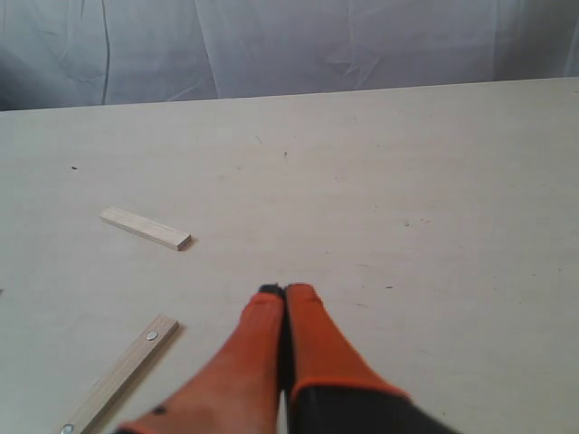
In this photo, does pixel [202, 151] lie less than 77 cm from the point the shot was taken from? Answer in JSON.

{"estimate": true}

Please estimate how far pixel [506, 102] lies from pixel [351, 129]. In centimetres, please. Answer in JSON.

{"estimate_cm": 20.4}

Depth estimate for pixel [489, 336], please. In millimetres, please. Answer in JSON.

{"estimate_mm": 304}

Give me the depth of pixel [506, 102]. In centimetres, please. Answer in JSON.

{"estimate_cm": 57.8}

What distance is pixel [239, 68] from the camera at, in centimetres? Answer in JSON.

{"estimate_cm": 77.8}

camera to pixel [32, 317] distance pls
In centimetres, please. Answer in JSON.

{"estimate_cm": 36.1}

